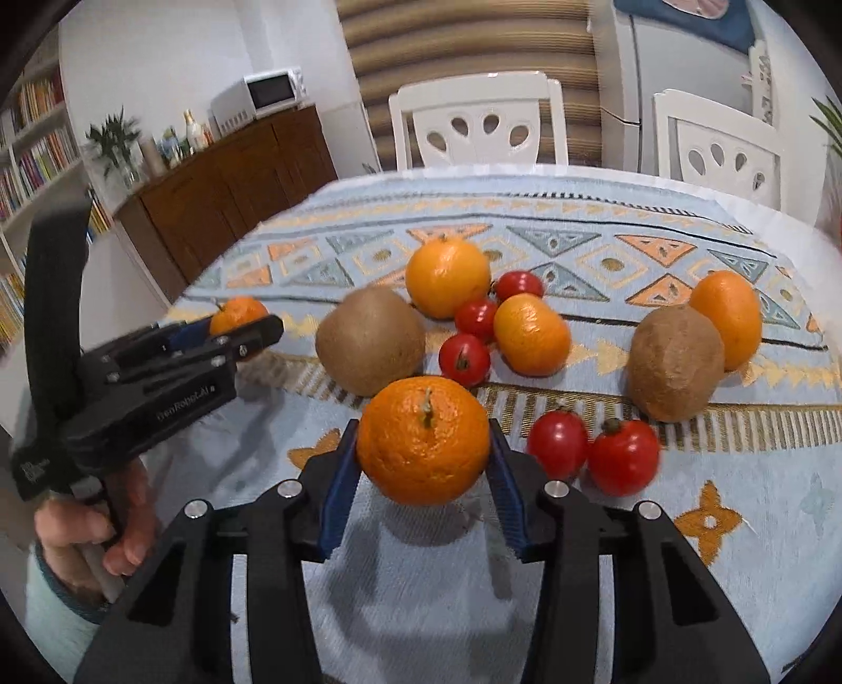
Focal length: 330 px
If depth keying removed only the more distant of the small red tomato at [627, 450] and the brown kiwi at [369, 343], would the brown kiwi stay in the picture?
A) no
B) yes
A) no
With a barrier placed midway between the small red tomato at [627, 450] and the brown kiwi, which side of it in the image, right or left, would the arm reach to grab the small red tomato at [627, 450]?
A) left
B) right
B) right
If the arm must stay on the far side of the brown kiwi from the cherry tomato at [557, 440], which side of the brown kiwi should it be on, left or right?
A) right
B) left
B) left
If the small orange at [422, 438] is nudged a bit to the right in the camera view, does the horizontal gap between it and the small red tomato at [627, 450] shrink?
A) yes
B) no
A) yes
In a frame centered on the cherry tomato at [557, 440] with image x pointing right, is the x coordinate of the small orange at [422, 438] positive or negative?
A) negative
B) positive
A) negative
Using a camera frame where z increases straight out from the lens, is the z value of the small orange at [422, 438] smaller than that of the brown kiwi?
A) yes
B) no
A) yes
